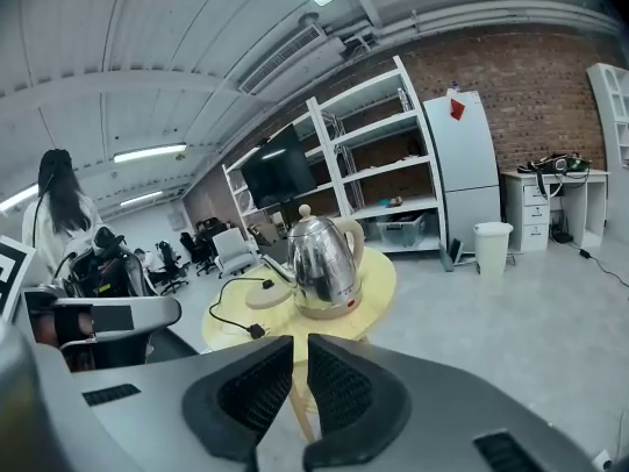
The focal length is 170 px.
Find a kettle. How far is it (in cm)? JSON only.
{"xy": [322, 279], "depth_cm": 32.4}
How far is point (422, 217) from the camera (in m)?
1.538
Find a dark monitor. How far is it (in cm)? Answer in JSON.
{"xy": [276, 173], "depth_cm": 198.9}
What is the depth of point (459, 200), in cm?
122.9
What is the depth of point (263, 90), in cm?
187.2
